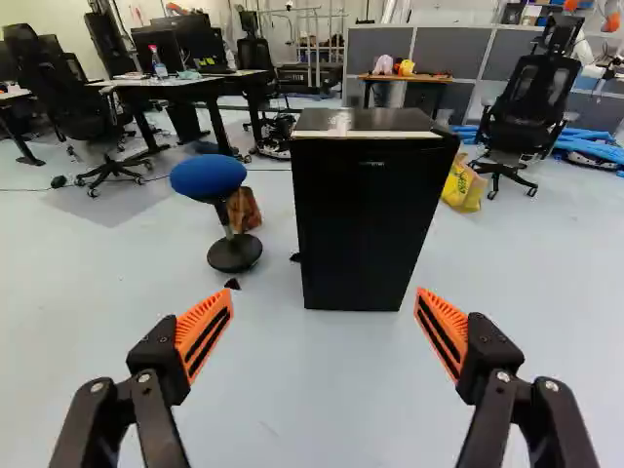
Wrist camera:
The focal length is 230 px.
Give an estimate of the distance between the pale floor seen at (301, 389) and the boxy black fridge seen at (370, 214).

about 68cm

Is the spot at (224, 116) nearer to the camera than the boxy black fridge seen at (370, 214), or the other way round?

the boxy black fridge seen at (370, 214)

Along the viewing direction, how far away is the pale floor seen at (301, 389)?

about 85cm

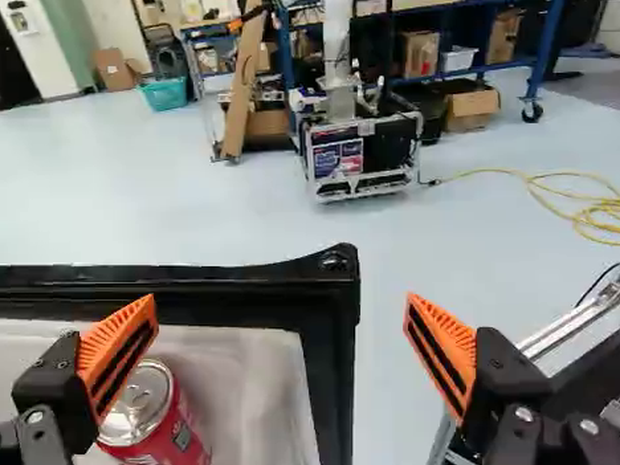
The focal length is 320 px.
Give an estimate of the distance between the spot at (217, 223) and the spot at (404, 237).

about 96cm

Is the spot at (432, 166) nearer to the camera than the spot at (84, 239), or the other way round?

the spot at (84, 239)

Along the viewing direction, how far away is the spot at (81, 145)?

about 305cm

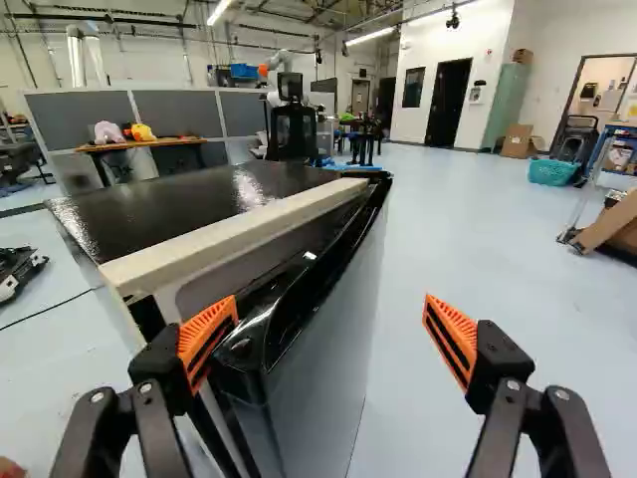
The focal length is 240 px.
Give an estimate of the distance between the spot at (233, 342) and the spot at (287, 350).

about 4cm

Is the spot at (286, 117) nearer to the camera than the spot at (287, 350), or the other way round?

the spot at (287, 350)

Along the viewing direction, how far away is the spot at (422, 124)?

about 658cm

